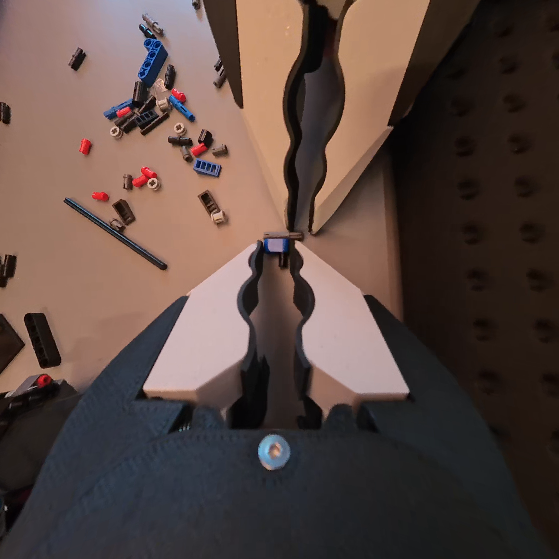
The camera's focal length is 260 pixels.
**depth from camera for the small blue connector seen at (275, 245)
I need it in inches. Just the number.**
5.8

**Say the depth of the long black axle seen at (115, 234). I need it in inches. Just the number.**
6.7

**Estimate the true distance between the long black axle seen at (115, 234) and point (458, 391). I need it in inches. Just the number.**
7.6

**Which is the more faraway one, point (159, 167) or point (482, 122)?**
point (159, 167)

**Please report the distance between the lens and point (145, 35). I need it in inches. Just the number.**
7.4

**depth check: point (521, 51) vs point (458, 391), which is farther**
point (521, 51)

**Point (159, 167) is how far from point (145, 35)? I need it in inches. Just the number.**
4.3

